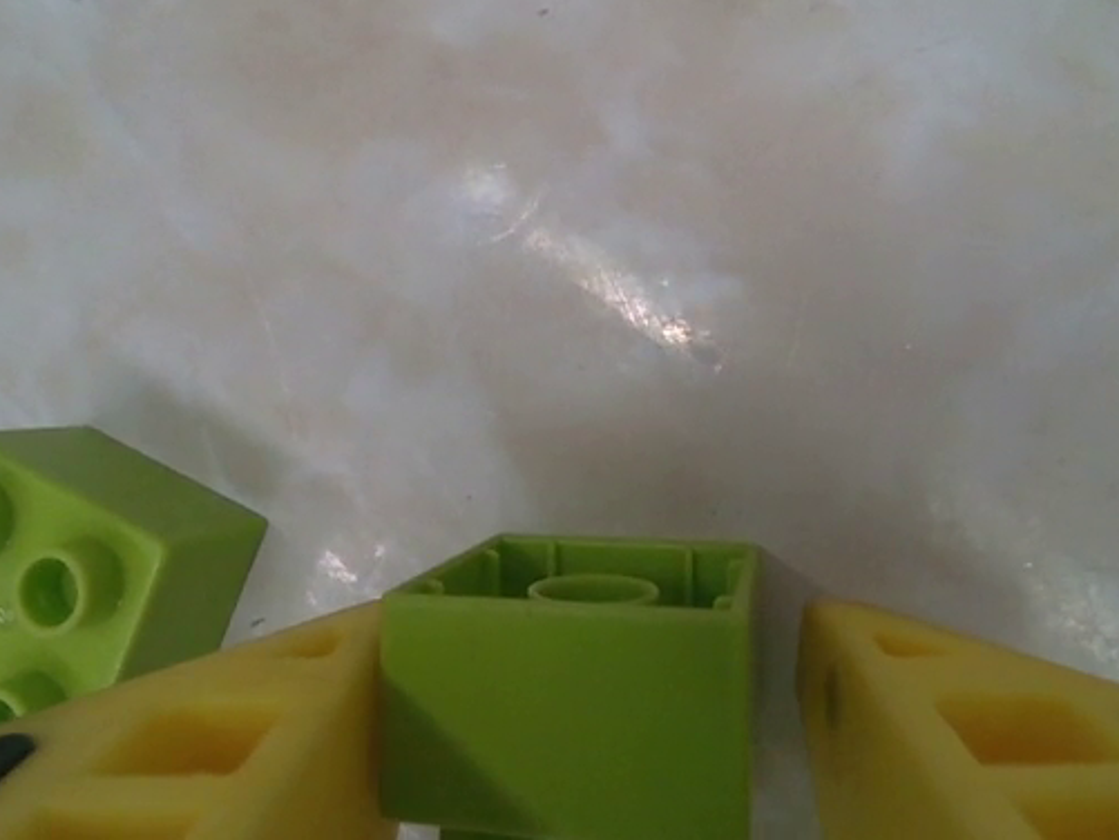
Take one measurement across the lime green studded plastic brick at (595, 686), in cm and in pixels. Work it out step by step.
Physical size ≈ 3.1 cm
Opposite edges: (380, 686), (751, 686)
Size in pixels = 751 - 380 = 371 px
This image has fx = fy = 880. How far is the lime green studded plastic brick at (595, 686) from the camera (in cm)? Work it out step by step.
Depth = focal length * physical size / size in pixels = 880 * 3.1 / 371 = 7.4 cm
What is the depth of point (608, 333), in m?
0.106
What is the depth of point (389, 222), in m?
0.113
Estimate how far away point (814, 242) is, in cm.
10.2
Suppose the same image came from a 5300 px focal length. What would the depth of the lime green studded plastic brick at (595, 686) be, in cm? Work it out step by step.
Depth = focal length * physical size / size in pixels = 5300 * 3.1 / 371 = 44.3 cm
